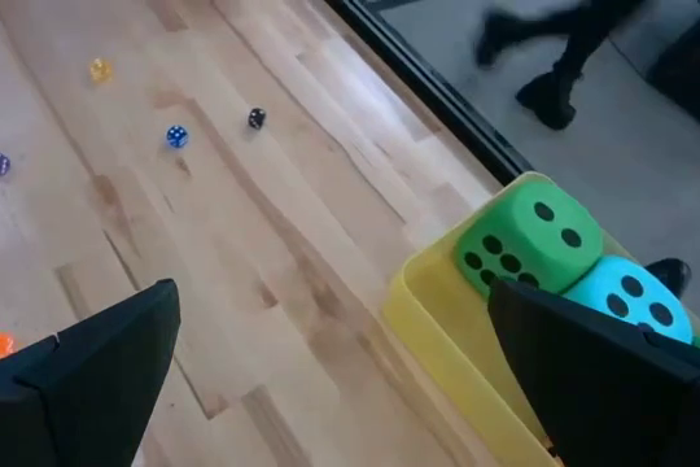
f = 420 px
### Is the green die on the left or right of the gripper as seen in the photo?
right

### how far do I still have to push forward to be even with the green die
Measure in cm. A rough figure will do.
19 centimeters

